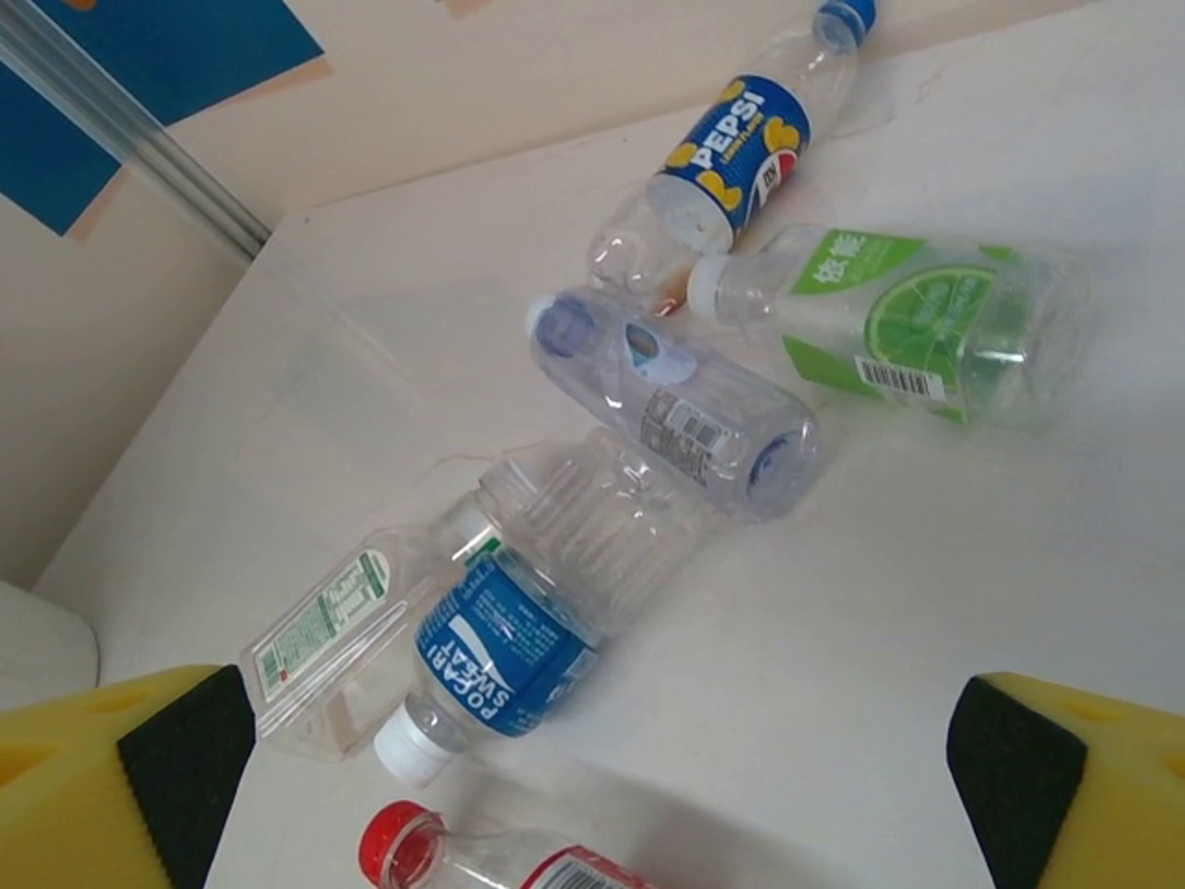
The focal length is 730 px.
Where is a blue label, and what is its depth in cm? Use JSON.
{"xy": [491, 643], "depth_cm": 27.1}
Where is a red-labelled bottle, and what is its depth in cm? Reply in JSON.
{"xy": [410, 851], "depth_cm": 26.4}
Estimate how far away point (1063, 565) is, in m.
0.246
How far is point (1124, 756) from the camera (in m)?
0.068
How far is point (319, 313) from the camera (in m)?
0.618
